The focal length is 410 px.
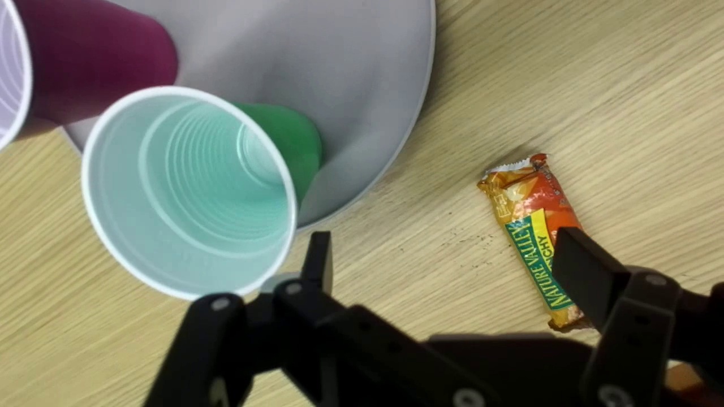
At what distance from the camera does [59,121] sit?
19.7 centimetres

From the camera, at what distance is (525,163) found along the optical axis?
254 mm

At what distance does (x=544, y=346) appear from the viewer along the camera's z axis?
0.095m

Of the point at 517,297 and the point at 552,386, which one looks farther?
the point at 517,297

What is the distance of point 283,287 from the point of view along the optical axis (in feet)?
0.381

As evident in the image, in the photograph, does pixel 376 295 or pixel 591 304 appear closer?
pixel 591 304

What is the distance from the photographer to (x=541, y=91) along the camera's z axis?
0.254m

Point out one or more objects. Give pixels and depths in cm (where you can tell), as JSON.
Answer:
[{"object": "round grey plate", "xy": [362, 84], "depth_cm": 26.4}, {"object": "green cup", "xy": [291, 141]}, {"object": "magenta cup", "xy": [113, 61], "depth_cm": 21.3}, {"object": "orange Nature Valley bar", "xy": [538, 226], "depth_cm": 25.9}]

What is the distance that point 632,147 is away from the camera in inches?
10.03

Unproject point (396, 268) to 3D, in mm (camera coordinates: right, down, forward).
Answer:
(23, 46, 297)

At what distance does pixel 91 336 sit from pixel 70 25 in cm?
27.9

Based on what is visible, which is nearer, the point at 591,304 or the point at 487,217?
the point at 591,304

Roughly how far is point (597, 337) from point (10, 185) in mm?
458

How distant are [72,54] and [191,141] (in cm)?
6.4

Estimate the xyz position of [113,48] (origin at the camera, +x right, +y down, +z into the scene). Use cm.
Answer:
(-12.9, -8.0, 21.3)

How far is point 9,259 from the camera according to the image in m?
0.348

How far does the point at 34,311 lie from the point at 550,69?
1.465 ft

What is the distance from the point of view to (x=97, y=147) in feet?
0.552
